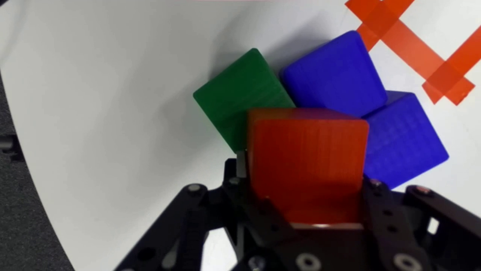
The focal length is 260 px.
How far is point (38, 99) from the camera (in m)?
0.23
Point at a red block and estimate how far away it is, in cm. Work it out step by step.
Location: (306, 141)
Endpoints: (249, 164), (363, 166)
Apparent size = sqrt((363 - 249)^2 + (166 - 164)^2) = 114 px
Physical size ≈ 5.2 cm
Depth = focal length * physical size / apparent size = 260 * 5.2 / 114 = 11.9 cm
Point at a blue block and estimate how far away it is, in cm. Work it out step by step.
Location: (331, 80)
Endpoints: (297, 105), (373, 64)
Apparent size = sqrt((373 - 297)^2 + (105 - 64)^2) = 86 px
Physical size ≈ 4.9 cm
Depth = focal length * physical size / apparent size = 260 * 4.9 / 86 = 14.8 cm
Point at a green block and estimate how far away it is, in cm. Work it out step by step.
Location: (246, 87)
Endpoints: (213, 125), (276, 77)
Apparent size = sqrt((276 - 213)^2 + (125 - 77)^2) = 79 px
Physical size ≈ 4.9 cm
Depth = focal length * physical size / apparent size = 260 * 4.9 / 79 = 16.1 cm
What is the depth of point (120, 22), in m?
0.20
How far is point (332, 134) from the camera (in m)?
0.11
